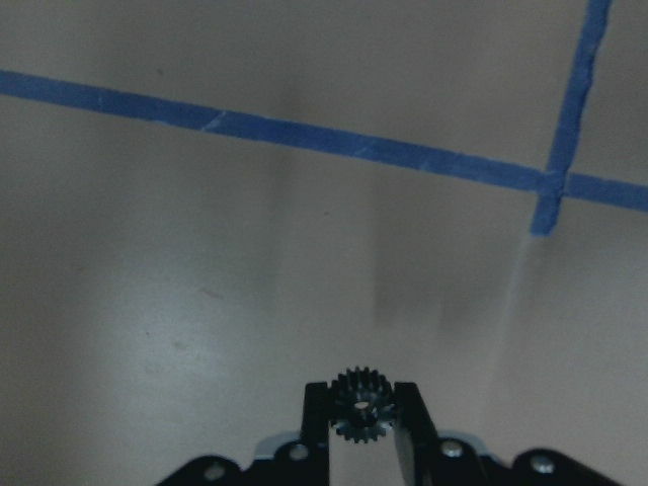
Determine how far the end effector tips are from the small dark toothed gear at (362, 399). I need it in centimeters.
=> 1.1
